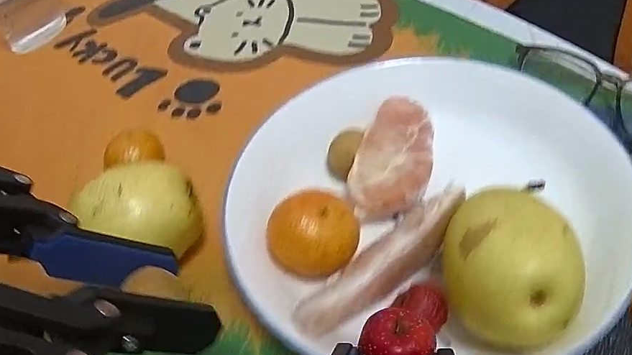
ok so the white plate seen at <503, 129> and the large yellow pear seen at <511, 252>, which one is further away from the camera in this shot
The white plate.
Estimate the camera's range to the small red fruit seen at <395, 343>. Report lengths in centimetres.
About 14.2 centimetres.
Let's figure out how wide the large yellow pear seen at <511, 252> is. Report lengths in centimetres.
About 5.6 centimetres.
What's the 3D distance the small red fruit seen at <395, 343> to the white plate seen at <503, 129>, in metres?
About 0.194 metres.
